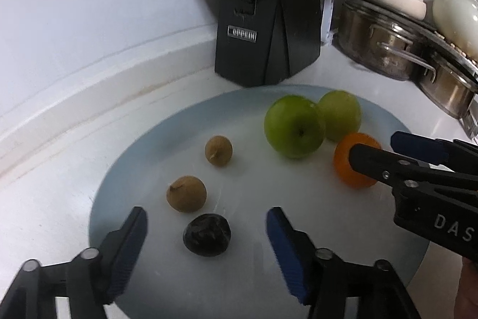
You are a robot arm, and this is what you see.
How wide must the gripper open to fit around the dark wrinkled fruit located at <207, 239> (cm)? 2.8
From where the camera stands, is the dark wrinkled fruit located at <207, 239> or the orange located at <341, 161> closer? dark wrinkled fruit
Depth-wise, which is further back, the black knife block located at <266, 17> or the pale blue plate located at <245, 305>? black knife block
